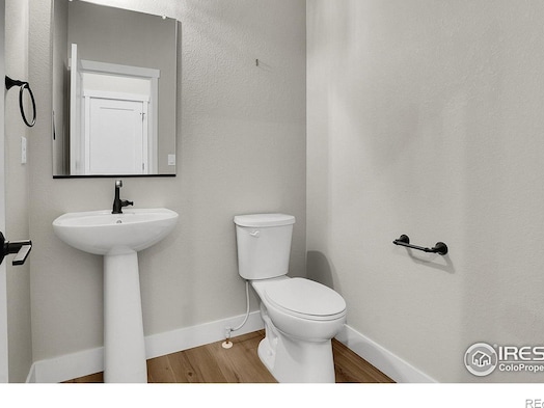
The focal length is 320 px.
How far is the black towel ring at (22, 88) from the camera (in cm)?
101.7
